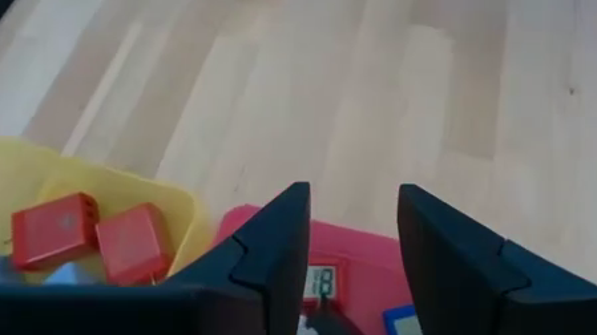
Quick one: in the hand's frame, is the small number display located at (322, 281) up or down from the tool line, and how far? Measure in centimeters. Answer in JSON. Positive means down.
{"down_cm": 16.1}
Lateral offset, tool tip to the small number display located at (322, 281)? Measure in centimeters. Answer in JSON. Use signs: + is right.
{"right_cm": -0.3}
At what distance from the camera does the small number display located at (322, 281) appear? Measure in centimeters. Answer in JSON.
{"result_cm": 31.9}
